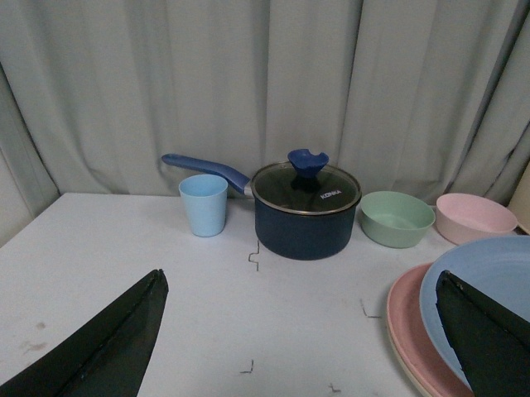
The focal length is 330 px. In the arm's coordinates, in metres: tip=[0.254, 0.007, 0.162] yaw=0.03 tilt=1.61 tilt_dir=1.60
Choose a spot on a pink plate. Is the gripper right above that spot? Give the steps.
Pink plate: pixel (403, 318)
Going straight down, the gripper lands: below the image
Error right in the image ≈ 0.162 m
Error up in the image ≈ 0.196 m
Image right, in the arm's axes = (cos(yaw), sin(yaw)) = (cos(0.03), sin(0.03)) = (1.000, 0.030)
Image up, in the arm's axes = (-sin(yaw), cos(yaw)) = (-0.030, 1.000)
Move = error right · image right + error up · image up = 0.162 · (1.000, 0.030) + 0.196 · (-0.030, 1.000) = (0.156, 0.201) m
Target = tip + move = (0.254, 0.007) + (0.156, 0.201) = (0.410, 0.208) m
Length of the move = √(0.156² + 0.201²) = 0.254 m
Lined up (within 0.02 m)? 0.254 ≥ 0.02, so no
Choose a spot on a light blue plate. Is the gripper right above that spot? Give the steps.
Light blue plate: pixel (484, 265)
Going straight down, the gripper lands: below the image
Error right in the image ≈ 0.277 m
Error up in the image ≈ 0.248 m
Image right, in the arm's axes = (cos(yaw), sin(yaw)) = (cos(0.03), sin(0.03)) = (1.000, 0.030)
Image up, in the arm's axes = (-sin(yaw), cos(yaw)) = (-0.030, 1.000)
Move = error right · image right + error up · image up = 0.277 · (1.000, 0.030) + 0.248 · (-0.030, 1.000) = (0.270, 0.256) m
Target = tip + move = (0.254, 0.007) + (0.270, 0.256) = (0.524, 0.263) m
Length of the move = √(0.270² + 0.256²) = 0.372 m
Lined up (within 0.02 m)? 0.372 ≥ 0.02, so no
